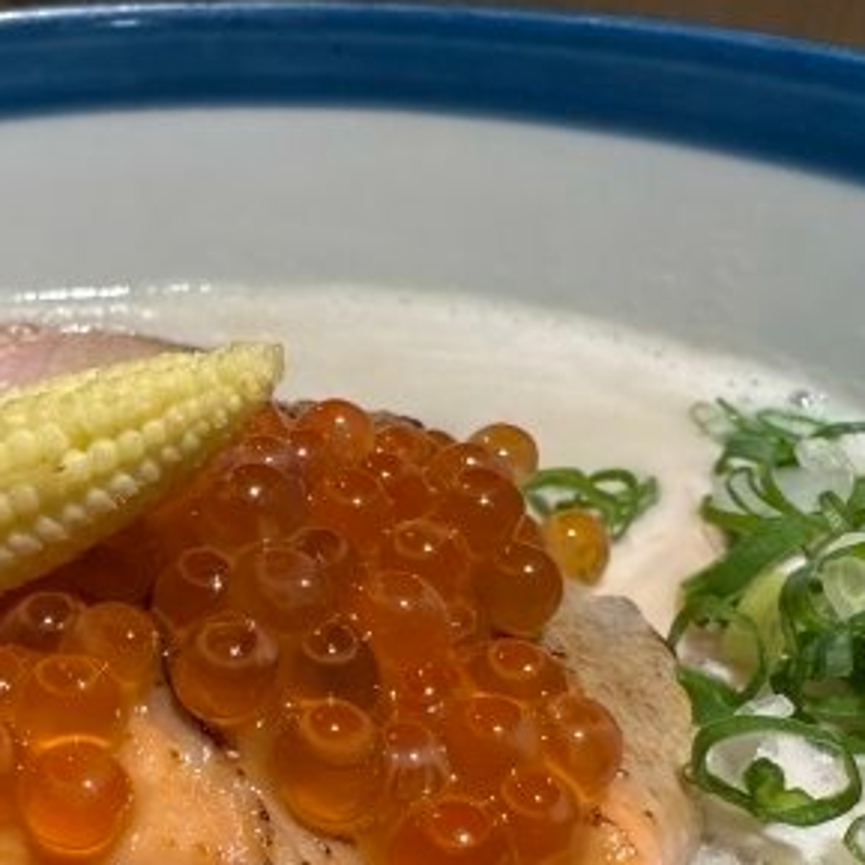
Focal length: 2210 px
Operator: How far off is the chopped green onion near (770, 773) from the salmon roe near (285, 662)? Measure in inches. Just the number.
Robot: 1.4
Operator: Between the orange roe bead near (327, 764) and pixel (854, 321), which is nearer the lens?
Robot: orange roe bead near (327, 764)
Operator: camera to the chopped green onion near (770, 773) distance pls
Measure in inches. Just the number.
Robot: 5.7
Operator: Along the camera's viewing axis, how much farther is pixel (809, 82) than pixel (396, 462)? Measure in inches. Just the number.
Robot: 1.6
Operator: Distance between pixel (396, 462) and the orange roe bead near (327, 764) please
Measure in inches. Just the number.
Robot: 1.0
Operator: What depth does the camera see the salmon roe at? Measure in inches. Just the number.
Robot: 5.3
